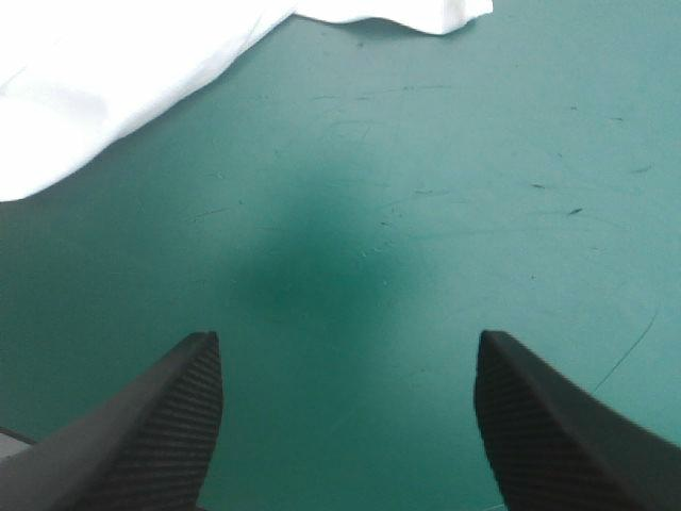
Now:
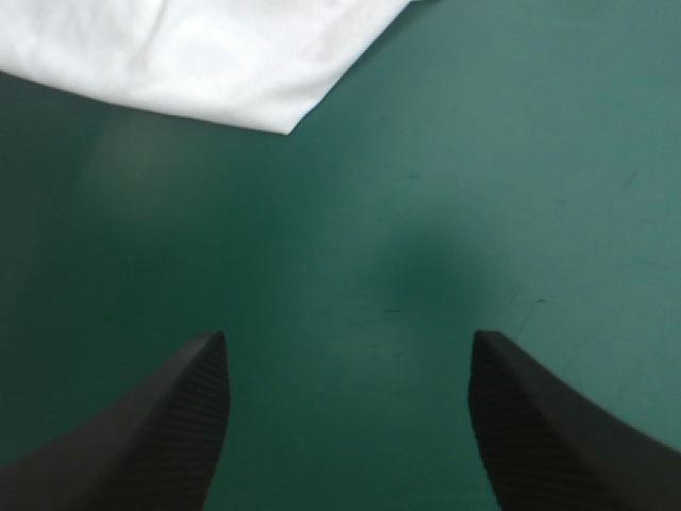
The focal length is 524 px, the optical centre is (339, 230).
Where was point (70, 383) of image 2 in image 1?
out of view
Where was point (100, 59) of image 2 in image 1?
out of view
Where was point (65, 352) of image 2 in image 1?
out of view
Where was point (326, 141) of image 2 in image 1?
out of view
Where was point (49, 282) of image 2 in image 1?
out of view
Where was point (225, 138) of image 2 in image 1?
out of view
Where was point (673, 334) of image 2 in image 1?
out of view
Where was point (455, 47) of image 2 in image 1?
out of view
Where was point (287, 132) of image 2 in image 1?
out of view
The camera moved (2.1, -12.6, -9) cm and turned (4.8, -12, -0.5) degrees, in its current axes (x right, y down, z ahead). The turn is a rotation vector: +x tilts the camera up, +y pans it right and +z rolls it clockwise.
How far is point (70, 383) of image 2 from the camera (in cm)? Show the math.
In image 1: out of view, so can't triangulate
Estimated depth ≈ 33.0 cm
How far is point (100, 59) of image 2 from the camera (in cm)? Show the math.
In image 1: out of view, so can't triangulate
Estimated depth ≈ 30.9 cm
